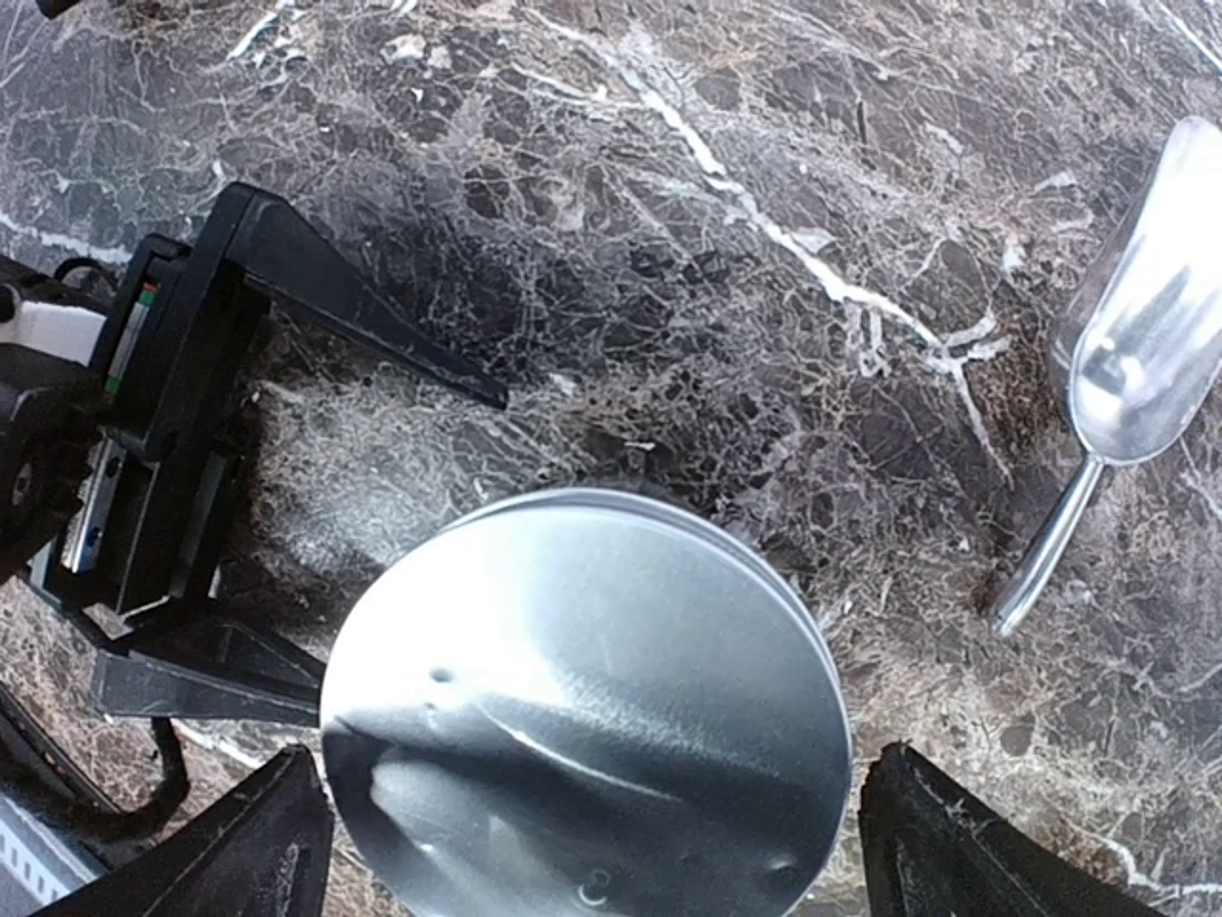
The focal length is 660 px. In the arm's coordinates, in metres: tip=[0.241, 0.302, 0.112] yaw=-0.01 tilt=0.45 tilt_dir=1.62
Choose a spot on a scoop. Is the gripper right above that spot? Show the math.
Scoop: pixel (1135, 362)
Spot straight below the gripper: (595, 791)
Error right in the picture ≈ 0.165 m
Error up in the picture ≈ 0.082 m
Picture right, in the arm's axes = (cos(yaw), sin(yaw)) = (cos(-0.01), sin(-0.01)) = (1.000, -0.010)
Picture up, in the arm's axes = (-sin(yaw), cos(yaw)) = (0.010, 1.000)
Move = error right × picture right + error up × picture up = 0.165 × (1.000, -0.010) + 0.082 × (0.010, 1.000) = (0.166, 0.080) m
Goal = tip + move = (0.241, 0.302) + (0.166, 0.080) = (0.407, 0.382) m
Distance to move = √(0.166² + 0.080²) = 0.184 m
Lined up (within 0.02 m)? 0.184 ≥ 0.02, so no
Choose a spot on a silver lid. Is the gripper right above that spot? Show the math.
Silver lid: pixel (583, 711)
Spot straight below the gripper: (595, 791)
Error right in the picture ≈ -0.002 m
Error up in the picture ≈ 0.016 m
Picture right, in the arm's axes = (cos(yaw), sin(yaw)) = (cos(-0.01), sin(-0.01)) = (1.000, -0.010)
Picture up, in the arm's axes = (-sin(yaw), cos(yaw)) = (0.010, 1.000)
Move = error right × picture right + error up × picture up = -0.002 × (1.000, -0.010) + 0.016 × (0.010, 1.000) = (-0.002, 0.016) m
Goal = tip + move = (0.241, 0.302) + (-0.002, 0.016) = (0.239, 0.318) m
Distance to move = √((-0.002)² + 0.016²) = 0.016 m
Lined up (within 0.02 m)? 0.016 < 0.02, so yes
